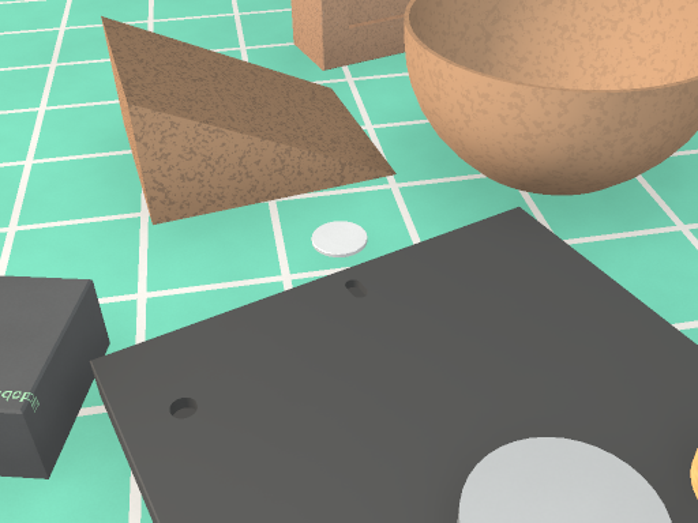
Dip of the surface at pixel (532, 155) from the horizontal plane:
68°
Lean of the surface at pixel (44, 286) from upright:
90°
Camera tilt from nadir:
52°
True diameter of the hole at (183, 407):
8 mm
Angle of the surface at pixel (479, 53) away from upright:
28°
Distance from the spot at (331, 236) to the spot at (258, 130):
57 mm
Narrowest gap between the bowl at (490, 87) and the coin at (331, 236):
55 mm
